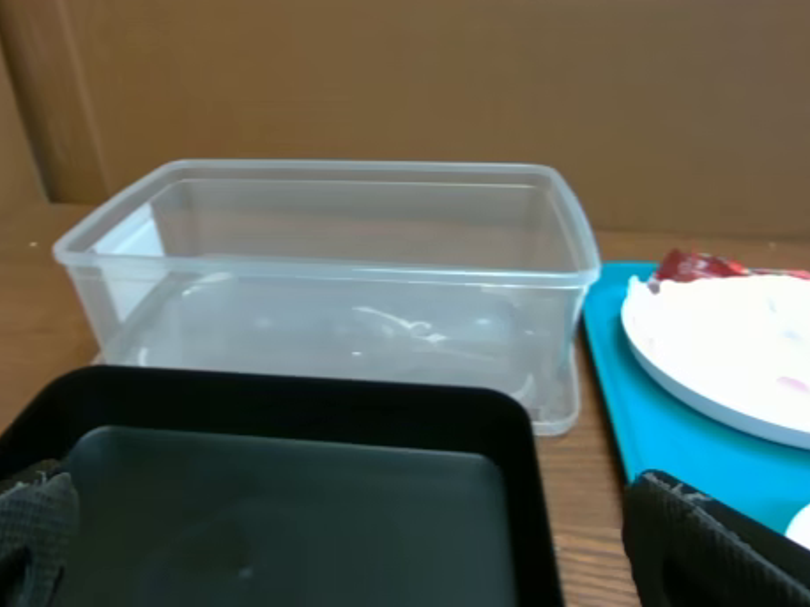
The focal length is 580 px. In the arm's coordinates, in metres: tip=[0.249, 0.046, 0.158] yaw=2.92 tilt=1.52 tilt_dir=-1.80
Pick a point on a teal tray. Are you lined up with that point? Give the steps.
Teal tray: pixel (766, 476)
Going straight down, the gripper lands: below the image
Error right in the image ~ 0.218 m
Error up in the image ~ 0.148 m
Image right, in the arm's axes = (cos(yaw), sin(yaw)) = (cos(2.92), sin(2.92)) = (-0.976, 0.220)
Image up, in the arm's axes = (-sin(yaw), cos(yaw)) = (-0.220, -0.976)
Move = error right * image right + error up * image up = 0.218 * (-0.976, 0.220) + 0.148 * (-0.220, -0.976) = (-0.245, -0.096) m
Target = tip + move = (0.249, 0.046) + (-0.245, -0.096) = (0.004, -0.050) m
Distance to move = sqrt((-0.245)**2 + (-0.096)**2) = 0.263 m
Lined up (within 0.02 m)? 0.263 >= 0.02, so no
